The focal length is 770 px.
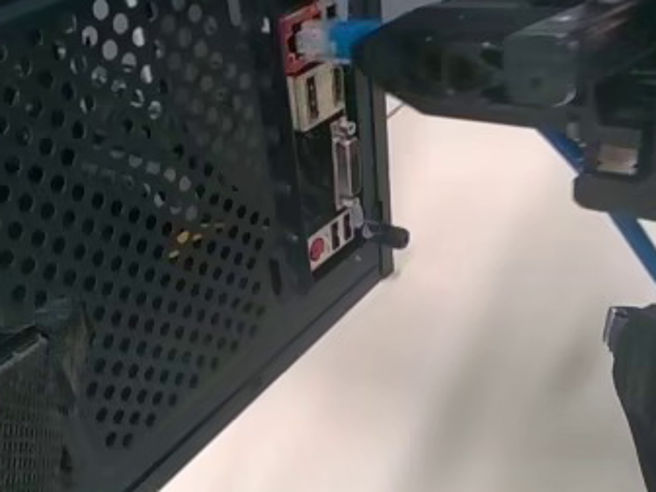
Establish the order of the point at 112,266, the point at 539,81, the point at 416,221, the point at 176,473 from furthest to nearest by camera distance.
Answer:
the point at 416,221, the point at 176,473, the point at 112,266, the point at 539,81

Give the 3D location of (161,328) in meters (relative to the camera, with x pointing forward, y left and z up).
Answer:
(0.245, 0.054, -0.027)

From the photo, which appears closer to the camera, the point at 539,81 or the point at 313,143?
the point at 539,81

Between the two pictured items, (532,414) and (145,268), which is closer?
(145,268)

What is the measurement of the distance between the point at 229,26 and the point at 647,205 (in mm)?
131

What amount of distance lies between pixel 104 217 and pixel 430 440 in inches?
5.58

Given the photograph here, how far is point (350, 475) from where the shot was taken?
0.267 metres

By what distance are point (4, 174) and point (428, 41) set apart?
0.108 metres

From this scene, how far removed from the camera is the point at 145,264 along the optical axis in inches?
8.98

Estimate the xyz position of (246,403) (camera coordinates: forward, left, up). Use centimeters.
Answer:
(29.6, 3.1, -6.1)

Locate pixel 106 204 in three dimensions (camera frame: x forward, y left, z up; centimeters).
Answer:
(21.1, 6.1, 1.2)

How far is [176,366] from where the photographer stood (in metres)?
0.253

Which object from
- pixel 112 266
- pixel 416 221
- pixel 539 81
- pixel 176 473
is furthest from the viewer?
pixel 416 221

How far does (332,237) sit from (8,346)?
23.7cm

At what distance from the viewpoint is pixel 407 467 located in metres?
0.267

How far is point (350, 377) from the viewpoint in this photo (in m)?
0.307

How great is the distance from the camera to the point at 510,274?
0.355m

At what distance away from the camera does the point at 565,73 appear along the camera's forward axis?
5.30 inches

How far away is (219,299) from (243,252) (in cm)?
1.8

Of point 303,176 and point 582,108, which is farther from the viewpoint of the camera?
point 303,176

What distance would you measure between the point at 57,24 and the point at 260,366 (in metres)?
0.156

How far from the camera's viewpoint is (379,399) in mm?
297

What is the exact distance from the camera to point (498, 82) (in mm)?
175
